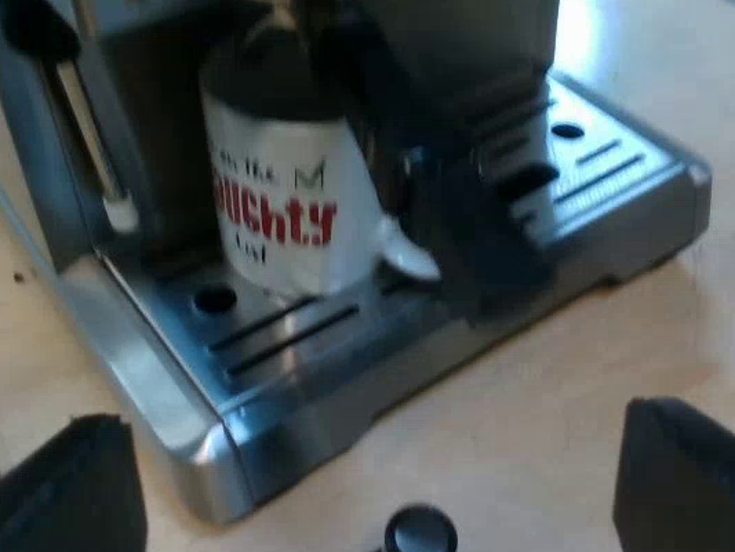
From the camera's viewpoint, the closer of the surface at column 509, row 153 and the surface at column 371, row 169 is the surface at column 371, row 169.
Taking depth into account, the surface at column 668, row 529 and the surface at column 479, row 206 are 115 mm apart.
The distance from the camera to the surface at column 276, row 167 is 314 mm.
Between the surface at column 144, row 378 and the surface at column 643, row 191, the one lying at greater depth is the surface at column 643, row 191.
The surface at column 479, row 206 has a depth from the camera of 208 mm.
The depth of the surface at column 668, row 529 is 104 mm.
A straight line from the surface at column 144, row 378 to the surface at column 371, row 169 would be 156 mm long.
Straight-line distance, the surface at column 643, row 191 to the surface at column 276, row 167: 205 mm.
